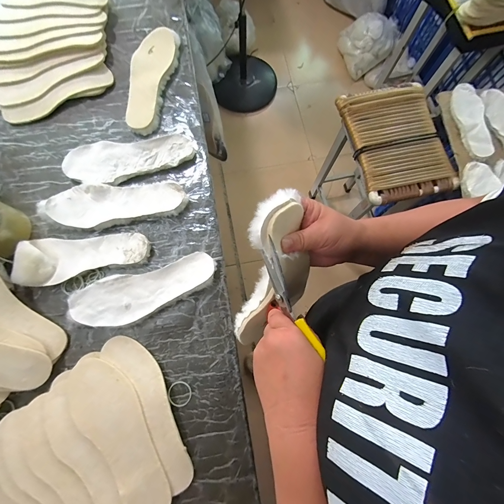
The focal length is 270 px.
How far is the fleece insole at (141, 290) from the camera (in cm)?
50.9
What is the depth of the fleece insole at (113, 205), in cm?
55.8
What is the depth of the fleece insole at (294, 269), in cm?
33.3
